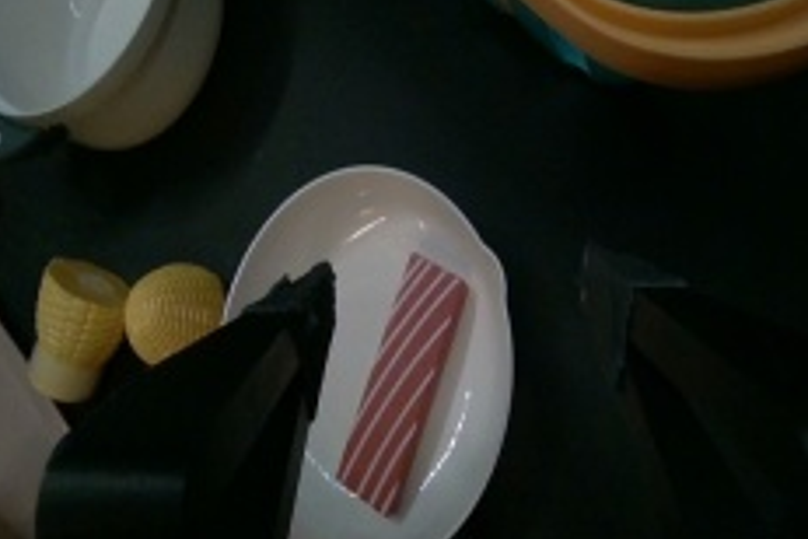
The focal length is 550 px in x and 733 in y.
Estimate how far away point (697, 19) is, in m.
0.105
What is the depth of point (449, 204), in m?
0.192
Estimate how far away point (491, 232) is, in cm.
20.9
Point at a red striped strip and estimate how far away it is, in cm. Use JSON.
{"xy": [410, 383], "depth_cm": 19.4}
